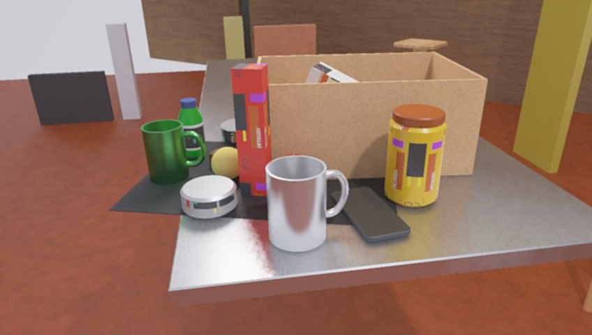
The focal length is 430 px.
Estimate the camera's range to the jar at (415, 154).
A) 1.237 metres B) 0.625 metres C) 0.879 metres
B)
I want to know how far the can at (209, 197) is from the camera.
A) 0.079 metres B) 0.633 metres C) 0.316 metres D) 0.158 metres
B)
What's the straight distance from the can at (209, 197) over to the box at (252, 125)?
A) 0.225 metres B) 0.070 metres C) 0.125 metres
C)
